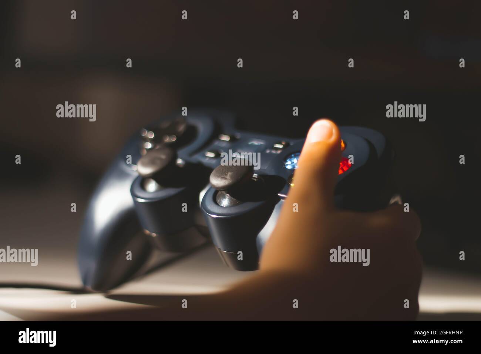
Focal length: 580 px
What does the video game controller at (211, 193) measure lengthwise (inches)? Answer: I'd say 5.7 in.
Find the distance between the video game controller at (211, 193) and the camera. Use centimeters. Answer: Roughly 25.1 cm.
